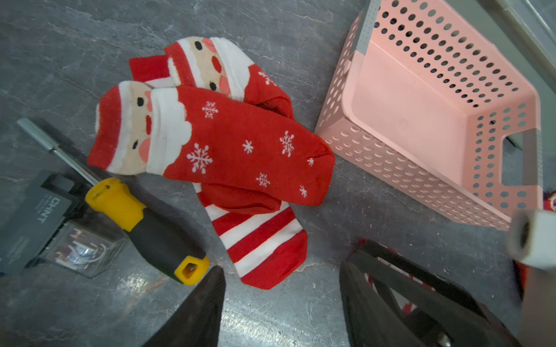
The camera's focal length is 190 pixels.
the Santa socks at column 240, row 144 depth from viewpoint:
18.1 centimeters.
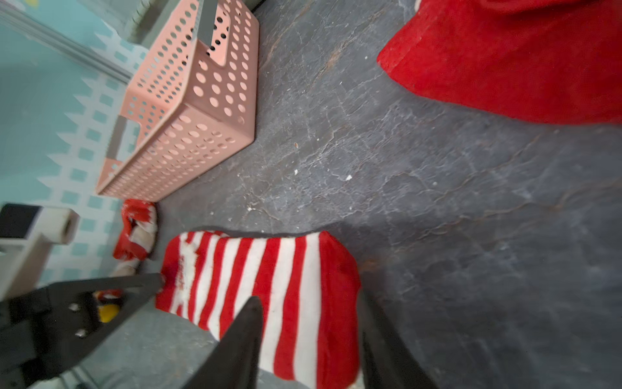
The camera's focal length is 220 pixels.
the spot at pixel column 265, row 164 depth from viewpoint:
22.6 centimeters.
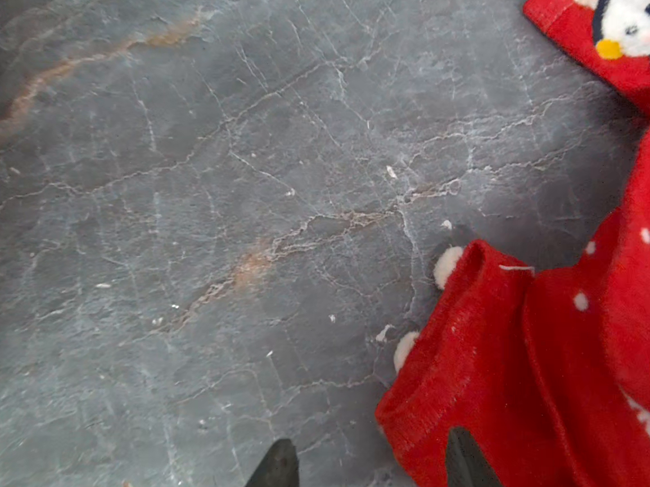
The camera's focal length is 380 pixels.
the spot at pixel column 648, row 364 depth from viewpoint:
9.6 centimeters.
